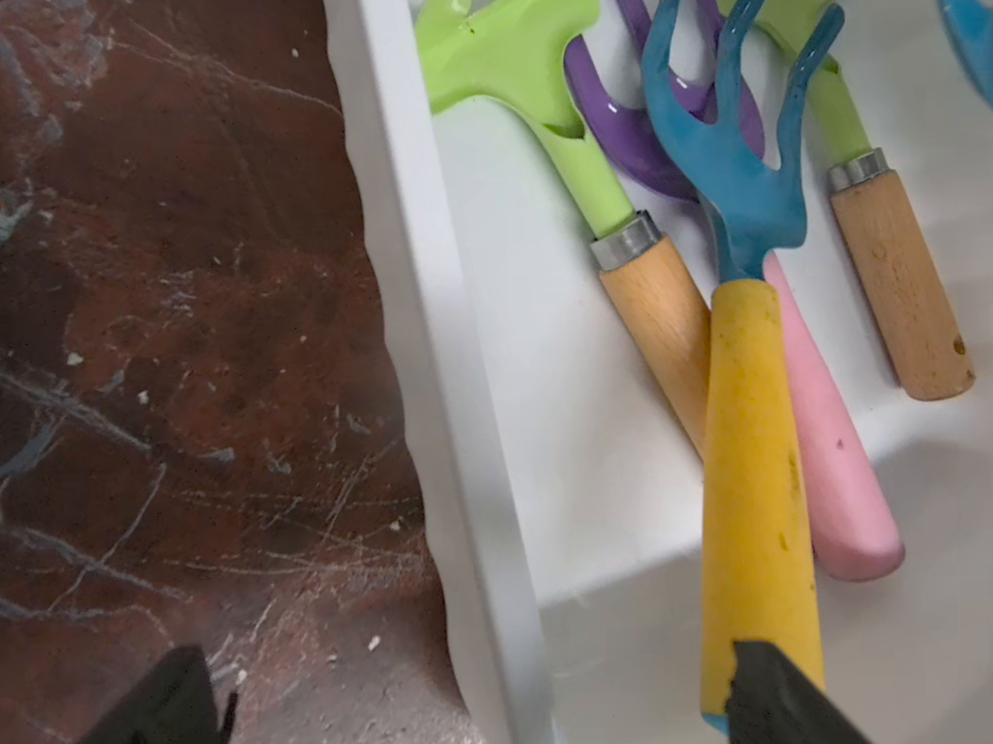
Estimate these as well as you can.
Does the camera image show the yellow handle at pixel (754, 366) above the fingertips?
yes

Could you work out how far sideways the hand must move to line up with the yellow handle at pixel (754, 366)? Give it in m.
right: 0.072 meters

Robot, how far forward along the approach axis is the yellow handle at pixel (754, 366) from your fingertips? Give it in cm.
about 8.4 centimeters

